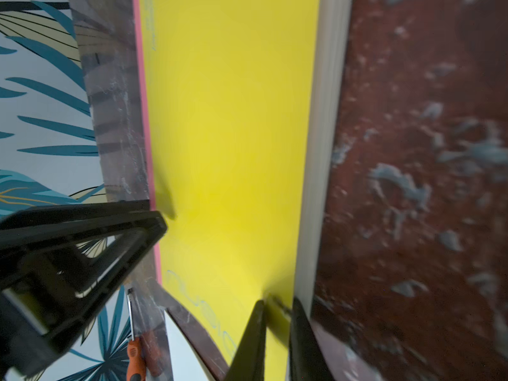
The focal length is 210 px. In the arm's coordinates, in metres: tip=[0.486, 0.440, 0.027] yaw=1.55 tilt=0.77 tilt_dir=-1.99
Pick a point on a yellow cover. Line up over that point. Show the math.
Yellow cover: pixel (227, 54)
Spot straight below the gripper: (289, 300)
Gap right in the picture ≈ -0.028 m
Gap up in the picture ≈ 0.103 m
Picture right, in the arm's axes = (cos(yaw), sin(yaw)) = (cos(1.55), sin(1.55)) = (0.021, 1.000)
Picture up, in the arm's axes = (-sin(yaw), cos(yaw)) = (-1.000, 0.021)
Move = gap right × picture right + gap up × picture up = -0.028 × (0.021, 1.000) + 0.103 × (-1.000, 0.021) = (-0.104, -0.026) m
Target = tip + move = (0.486, 0.440) + (-0.104, -0.026) = (0.382, 0.414) m
Distance to move = √((-0.104)² + (-0.026)²) = 0.107 m
Lined up before moving (within 0.02 m)? 0.107 ≥ 0.02, so no
